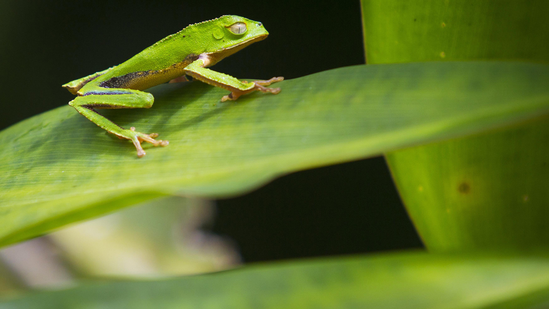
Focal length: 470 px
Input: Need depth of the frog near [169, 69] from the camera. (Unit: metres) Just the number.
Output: 0.104
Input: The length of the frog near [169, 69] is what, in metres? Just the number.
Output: 0.045
